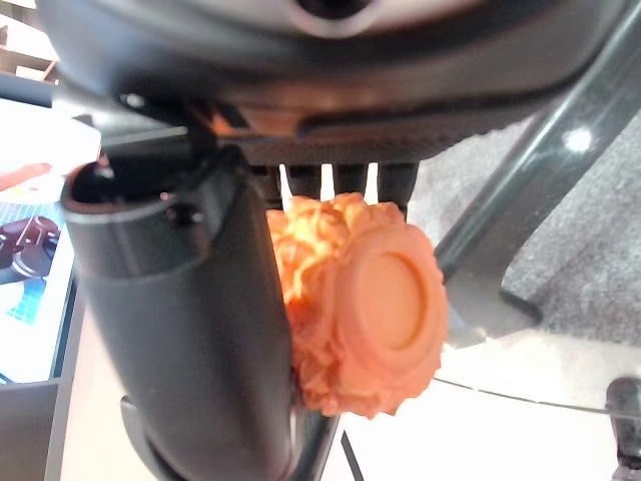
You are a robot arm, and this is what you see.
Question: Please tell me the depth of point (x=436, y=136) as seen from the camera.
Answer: 61 millimetres

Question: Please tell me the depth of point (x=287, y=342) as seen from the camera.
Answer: 70 millimetres

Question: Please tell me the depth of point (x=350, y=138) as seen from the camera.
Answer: 61 millimetres

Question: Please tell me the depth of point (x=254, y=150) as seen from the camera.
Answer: 71 millimetres

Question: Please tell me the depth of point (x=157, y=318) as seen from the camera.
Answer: 47 millimetres

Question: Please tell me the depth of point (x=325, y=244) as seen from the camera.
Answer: 83 millimetres

